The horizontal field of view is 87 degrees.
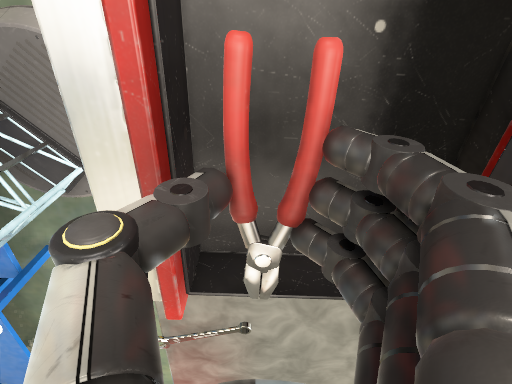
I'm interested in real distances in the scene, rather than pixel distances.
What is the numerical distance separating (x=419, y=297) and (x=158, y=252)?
91 millimetres

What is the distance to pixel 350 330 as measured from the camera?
1.474 ft

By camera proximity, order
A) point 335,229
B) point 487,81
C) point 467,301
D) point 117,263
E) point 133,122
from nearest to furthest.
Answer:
point 467,301 → point 117,263 → point 133,122 → point 487,81 → point 335,229

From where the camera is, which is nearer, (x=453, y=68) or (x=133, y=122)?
(x=133, y=122)

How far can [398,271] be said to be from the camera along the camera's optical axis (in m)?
0.10

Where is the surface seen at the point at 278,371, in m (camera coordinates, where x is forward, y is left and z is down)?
(0.519, -0.043, 0.342)

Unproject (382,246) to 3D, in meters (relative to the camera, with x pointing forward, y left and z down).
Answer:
(0.113, -0.053, 0.023)

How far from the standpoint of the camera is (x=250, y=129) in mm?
235

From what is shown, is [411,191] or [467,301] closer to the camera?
[467,301]

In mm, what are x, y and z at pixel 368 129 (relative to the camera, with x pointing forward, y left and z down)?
(235, -97, -54)

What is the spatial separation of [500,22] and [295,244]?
0.22 metres

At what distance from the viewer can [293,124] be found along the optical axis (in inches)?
9.15

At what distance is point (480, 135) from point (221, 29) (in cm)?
22.4

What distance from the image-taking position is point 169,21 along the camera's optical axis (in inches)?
6.54

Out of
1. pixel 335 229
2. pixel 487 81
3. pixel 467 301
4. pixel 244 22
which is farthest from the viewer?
pixel 335 229

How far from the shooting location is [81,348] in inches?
2.46

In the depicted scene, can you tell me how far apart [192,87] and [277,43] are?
73 millimetres

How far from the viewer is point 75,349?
0.204ft

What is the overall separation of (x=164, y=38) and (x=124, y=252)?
0.13m

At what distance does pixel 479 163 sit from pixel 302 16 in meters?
0.18

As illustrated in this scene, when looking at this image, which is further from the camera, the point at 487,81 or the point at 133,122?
the point at 487,81

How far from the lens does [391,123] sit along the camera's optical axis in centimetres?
23.2

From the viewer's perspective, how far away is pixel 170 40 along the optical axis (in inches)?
6.68
